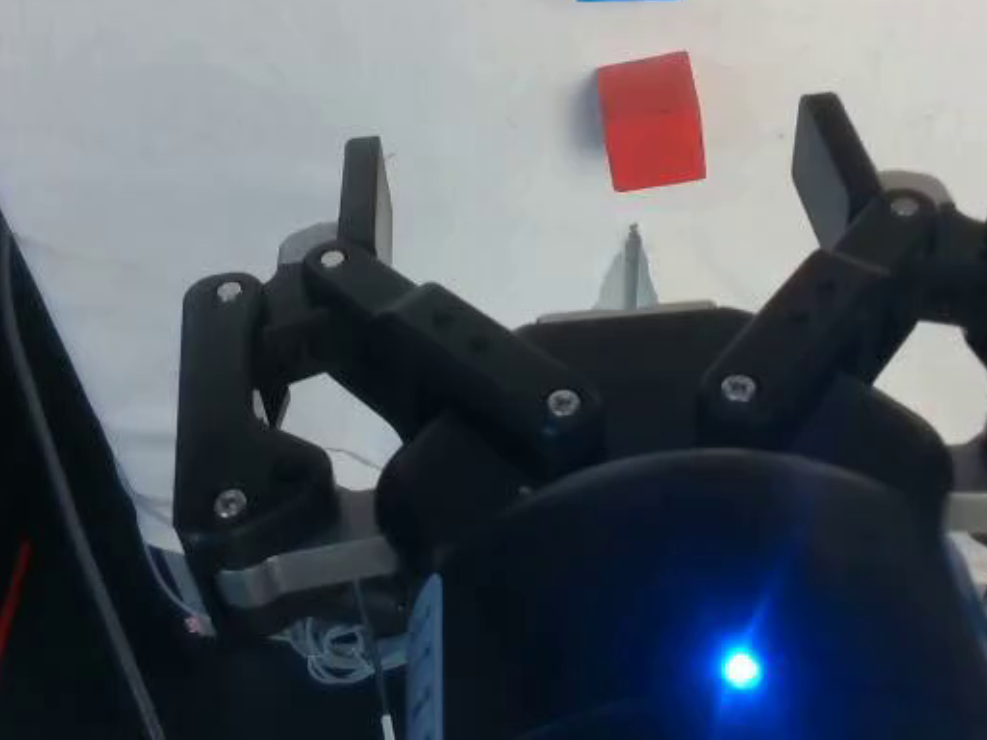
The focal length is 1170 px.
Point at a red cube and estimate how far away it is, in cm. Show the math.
Position in the image: (651, 110)
Endpoints: (642, 59), (661, 183)
Apparent size = sqrt((661 - 642)^2 + (183 - 59)^2) = 125 px
Actual size ≈ 6.6 cm
Distance from the camera = focal length * actual size / apparent size = 1170 * 6.6 / 125 = 61.8 cm
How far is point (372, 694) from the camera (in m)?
1.13
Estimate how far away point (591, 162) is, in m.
0.67
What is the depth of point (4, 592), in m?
1.20
